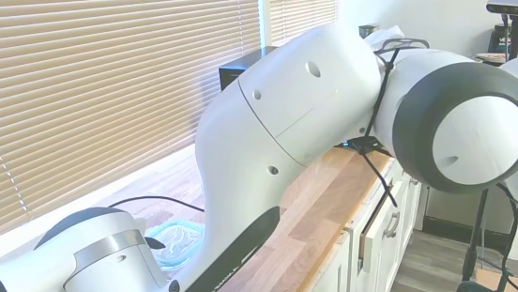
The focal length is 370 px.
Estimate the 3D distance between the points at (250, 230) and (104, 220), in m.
0.184
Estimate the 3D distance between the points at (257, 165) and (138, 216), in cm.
36.0
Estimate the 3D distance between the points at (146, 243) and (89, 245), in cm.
6.6
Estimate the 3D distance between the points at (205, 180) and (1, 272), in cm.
23.7
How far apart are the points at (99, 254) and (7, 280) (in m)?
0.085
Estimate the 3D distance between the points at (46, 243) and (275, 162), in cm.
28.7
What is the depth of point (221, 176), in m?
0.323
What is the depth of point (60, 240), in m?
0.401
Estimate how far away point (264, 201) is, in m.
0.336
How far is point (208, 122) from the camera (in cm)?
32.7
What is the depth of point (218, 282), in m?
0.353
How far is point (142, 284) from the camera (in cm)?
40.0
